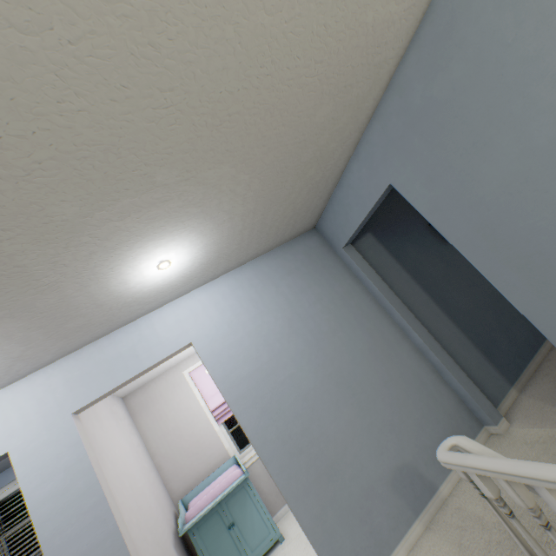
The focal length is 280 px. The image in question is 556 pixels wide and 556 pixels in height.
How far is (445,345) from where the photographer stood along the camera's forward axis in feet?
9.03

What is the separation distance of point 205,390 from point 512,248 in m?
4.02

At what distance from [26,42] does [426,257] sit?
11.4ft

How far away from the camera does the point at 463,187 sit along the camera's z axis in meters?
1.71

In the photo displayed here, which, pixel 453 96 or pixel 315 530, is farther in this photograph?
pixel 315 530

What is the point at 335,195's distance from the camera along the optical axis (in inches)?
103

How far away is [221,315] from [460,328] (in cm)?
244

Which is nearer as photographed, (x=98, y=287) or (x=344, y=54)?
(x=344, y=54)

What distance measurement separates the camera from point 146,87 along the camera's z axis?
954mm

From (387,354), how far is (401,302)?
52 cm

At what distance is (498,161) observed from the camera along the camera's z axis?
4.97 feet

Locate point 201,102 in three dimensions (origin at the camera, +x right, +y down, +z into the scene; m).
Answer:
(-0.31, -0.71, 1.12)

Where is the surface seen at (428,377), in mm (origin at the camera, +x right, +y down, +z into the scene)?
(1389, 917, 2562)

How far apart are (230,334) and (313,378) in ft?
2.61

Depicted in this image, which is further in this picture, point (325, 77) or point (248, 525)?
point (248, 525)

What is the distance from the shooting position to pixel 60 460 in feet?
5.90

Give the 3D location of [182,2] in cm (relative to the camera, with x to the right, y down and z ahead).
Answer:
(-28, -82, 83)

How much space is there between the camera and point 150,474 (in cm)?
329

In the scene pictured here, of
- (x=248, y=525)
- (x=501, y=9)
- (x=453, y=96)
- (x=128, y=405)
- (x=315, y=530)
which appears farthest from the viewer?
(x=128, y=405)

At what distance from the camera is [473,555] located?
1.63 m

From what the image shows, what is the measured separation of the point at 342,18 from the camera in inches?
47.3

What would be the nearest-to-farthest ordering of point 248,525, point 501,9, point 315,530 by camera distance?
point 501,9 → point 315,530 → point 248,525

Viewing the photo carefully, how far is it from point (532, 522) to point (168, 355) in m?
2.52
